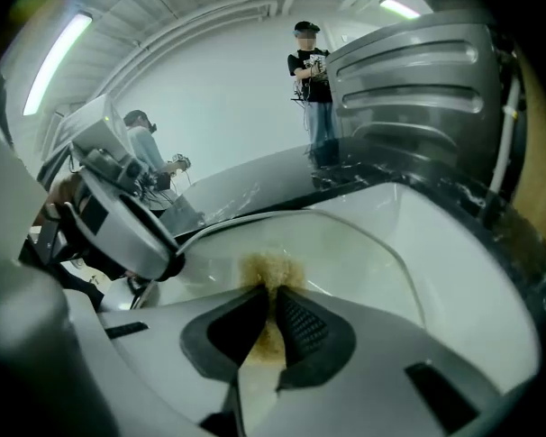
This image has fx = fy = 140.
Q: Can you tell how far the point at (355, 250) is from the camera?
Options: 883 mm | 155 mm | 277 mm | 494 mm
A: 155 mm
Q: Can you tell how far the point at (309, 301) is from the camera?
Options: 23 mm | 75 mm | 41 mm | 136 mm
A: 75 mm
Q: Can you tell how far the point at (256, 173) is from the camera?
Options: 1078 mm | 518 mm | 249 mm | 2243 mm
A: 249 mm
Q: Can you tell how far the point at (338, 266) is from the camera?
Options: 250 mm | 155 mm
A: 155 mm
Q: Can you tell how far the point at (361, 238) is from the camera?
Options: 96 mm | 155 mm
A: 155 mm
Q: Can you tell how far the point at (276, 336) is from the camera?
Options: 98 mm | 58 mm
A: 98 mm
